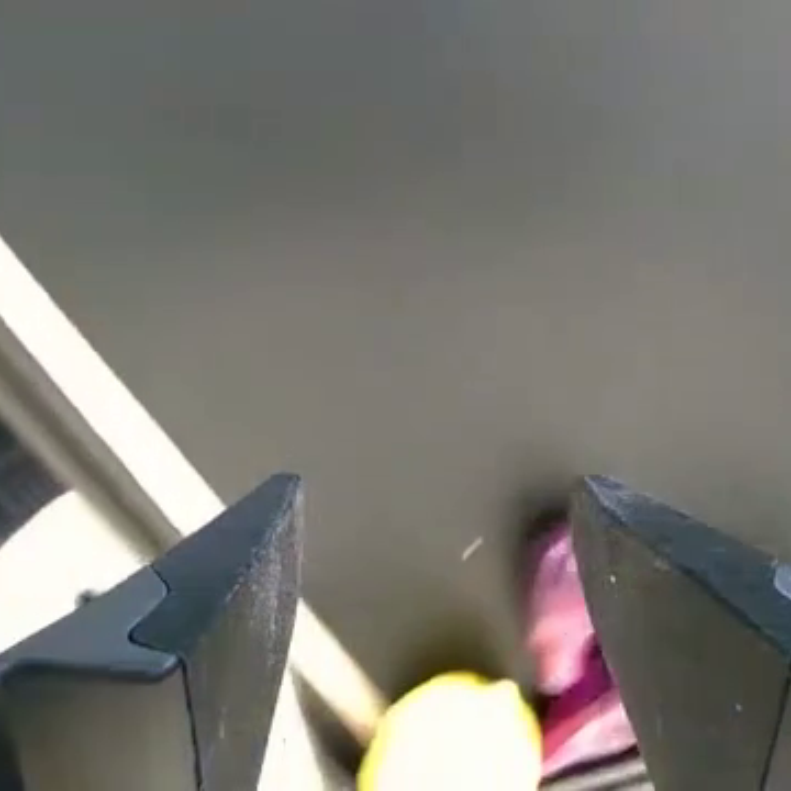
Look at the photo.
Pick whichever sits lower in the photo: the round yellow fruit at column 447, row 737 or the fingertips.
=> The round yellow fruit at column 447, row 737 is lower in the photo.
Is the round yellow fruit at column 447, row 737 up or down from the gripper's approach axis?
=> The gripper should go down.
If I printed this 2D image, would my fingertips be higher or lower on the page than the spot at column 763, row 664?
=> In the 2D image, the fingertips appear higher than the spot at column 763, row 664.
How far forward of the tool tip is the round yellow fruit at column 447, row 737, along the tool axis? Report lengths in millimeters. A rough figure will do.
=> Something like 78 mm.
